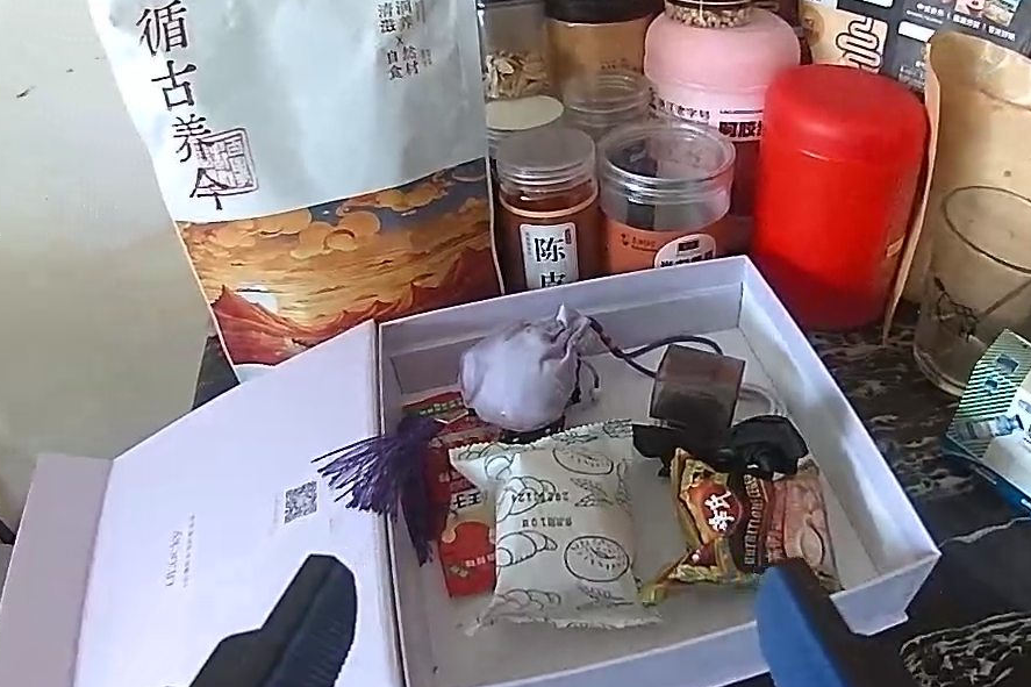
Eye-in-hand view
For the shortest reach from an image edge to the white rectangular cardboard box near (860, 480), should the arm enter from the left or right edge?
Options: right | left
right
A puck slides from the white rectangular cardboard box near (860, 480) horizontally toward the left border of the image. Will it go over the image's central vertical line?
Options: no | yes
yes
